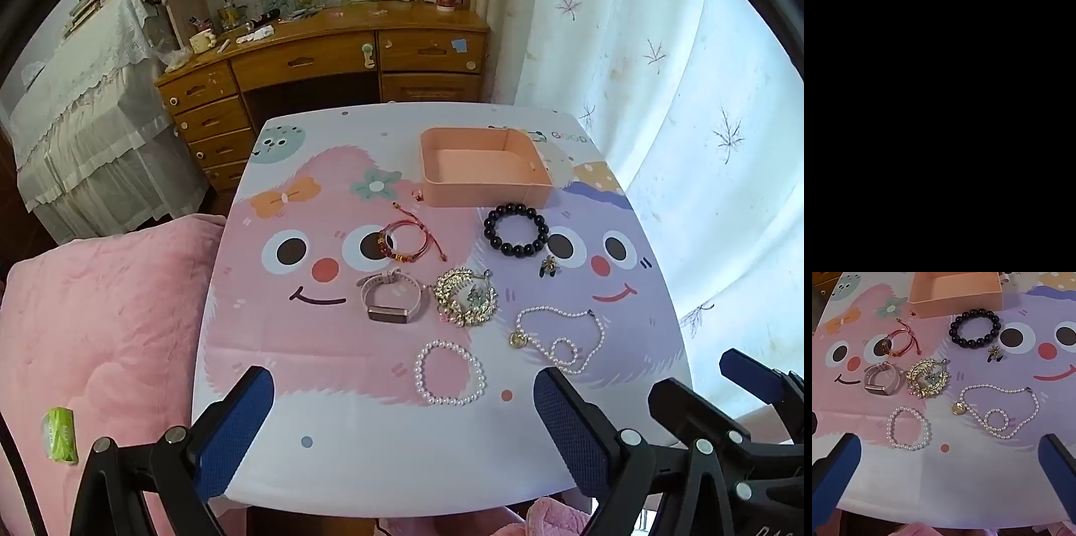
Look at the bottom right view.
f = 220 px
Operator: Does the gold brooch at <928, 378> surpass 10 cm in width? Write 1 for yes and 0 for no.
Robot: 0
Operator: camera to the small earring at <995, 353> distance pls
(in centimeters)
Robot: about 35.6 cm
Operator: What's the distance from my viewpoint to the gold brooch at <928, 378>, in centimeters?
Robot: about 36.4 cm
